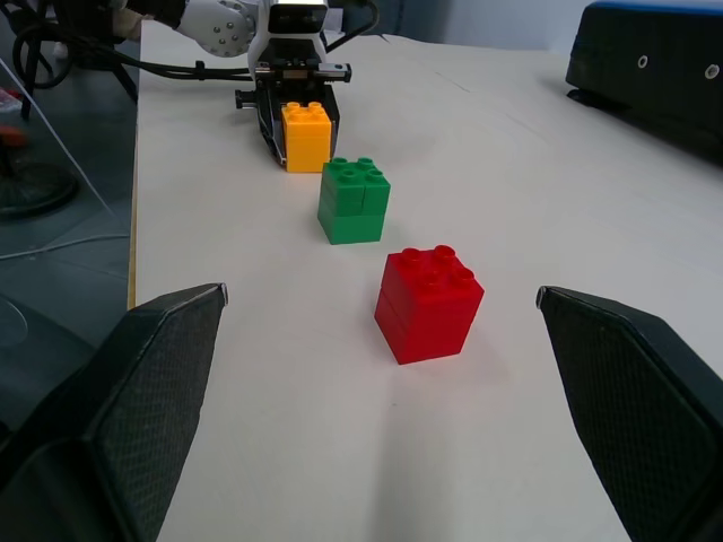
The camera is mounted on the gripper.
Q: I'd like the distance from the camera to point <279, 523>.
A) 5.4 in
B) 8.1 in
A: A)
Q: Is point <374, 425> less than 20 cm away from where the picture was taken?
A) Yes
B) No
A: A)
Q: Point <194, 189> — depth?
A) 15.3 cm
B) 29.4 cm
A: B)
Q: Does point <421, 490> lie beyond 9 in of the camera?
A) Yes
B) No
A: B)
